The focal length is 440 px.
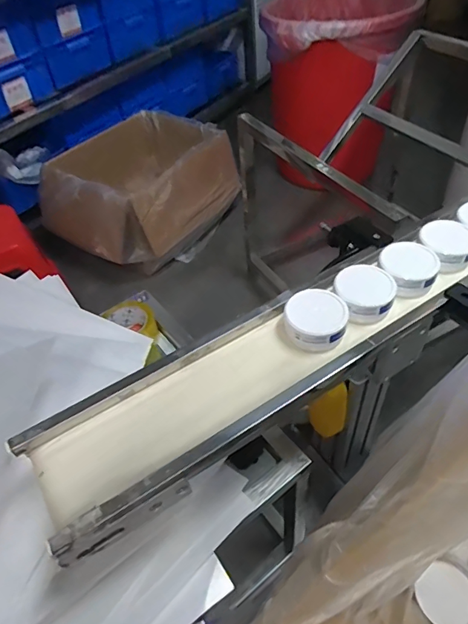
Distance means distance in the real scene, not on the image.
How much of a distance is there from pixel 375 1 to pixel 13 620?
2106mm

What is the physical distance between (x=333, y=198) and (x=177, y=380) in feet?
3.959

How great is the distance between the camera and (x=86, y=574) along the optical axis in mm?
503

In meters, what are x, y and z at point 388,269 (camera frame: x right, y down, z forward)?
(0.206, -0.057, 0.587)

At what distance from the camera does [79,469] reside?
470mm

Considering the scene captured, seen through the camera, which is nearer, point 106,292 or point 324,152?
point 324,152

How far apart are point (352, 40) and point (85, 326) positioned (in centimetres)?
124.3

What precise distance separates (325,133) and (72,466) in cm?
142.8

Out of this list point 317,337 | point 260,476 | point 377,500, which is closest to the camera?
point 377,500

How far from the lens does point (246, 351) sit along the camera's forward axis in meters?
0.547

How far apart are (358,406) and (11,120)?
1.456 metres

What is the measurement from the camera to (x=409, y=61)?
48.47 inches

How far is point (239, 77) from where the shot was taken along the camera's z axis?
2304 millimetres

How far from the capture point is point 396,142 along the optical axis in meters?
1.484

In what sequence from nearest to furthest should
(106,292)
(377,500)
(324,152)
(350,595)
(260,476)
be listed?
1. (377,500)
2. (350,595)
3. (260,476)
4. (324,152)
5. (106,292)

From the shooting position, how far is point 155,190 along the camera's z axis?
136.9cm

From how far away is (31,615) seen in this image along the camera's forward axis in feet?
1.543

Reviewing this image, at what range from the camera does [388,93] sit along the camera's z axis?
128.7 centimetres

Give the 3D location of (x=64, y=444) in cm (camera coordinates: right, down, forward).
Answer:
(-18.6, 14.5, 48.2)

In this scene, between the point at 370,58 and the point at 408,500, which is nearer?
the point at 408,500

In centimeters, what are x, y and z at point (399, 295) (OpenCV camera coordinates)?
(21.7, -2.1, 57.9)

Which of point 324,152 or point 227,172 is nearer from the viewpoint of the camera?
point 324,152

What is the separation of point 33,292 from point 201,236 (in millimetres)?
850
